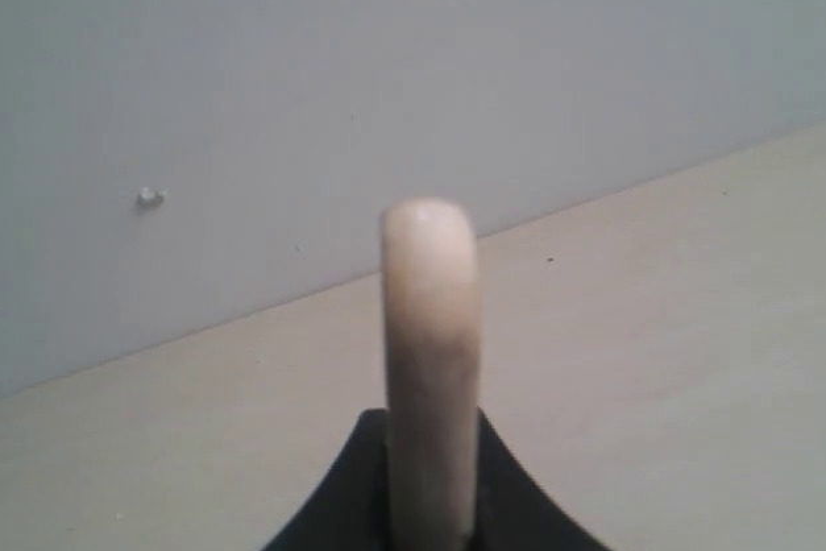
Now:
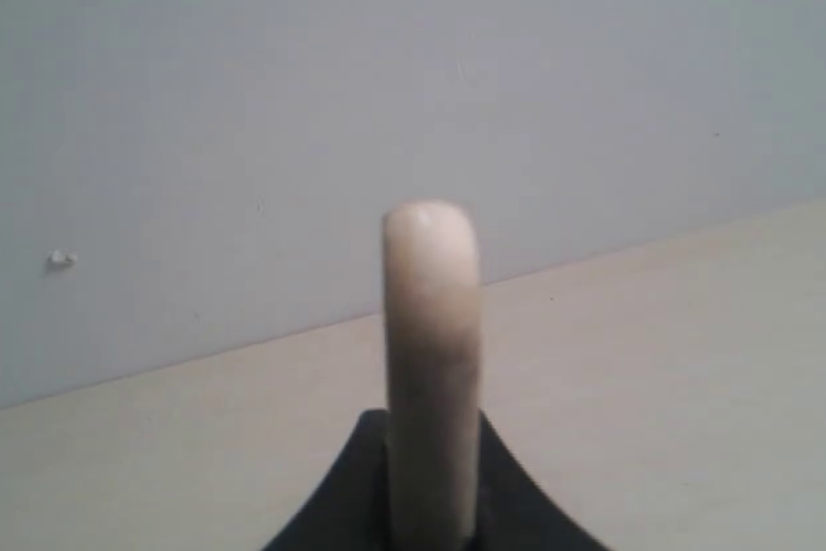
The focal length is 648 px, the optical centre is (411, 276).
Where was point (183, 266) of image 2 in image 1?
[277, 195]
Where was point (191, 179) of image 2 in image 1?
[274, 90]
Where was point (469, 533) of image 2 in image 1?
on the gripper
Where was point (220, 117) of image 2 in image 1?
[298, 7]
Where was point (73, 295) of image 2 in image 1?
[167, 236]
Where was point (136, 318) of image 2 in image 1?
[234, 257]
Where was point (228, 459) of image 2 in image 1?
[341, 404]
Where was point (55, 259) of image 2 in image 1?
[145, 196]
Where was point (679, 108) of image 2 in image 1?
out of view
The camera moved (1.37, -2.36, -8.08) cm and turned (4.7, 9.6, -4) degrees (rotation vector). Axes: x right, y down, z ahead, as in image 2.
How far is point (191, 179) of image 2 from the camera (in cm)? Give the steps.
Same point in image 1: (274, 90)
Lens distortion: small
Corrected for the turn = (274, 90) rotated by (-4.7, -9.6, 4) degrees = (172, 126)
Shift in y = 126 - 179 = -53 px
Pixels from centre = 126 - 276 = -150 px
Depth = (focal length * move down - pixels from centre * move ahead) / shift = (648 * (-2.36) - (-150) * (-8.08)) / (-53) = (-1529.28 - 1212) / (-53) = -2741.28 / (-53) = 51.7 cm
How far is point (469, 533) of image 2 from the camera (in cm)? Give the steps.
Same point in image 1: it moves with the camera, so can't triangulate
Depth ≈ 8.3 cm
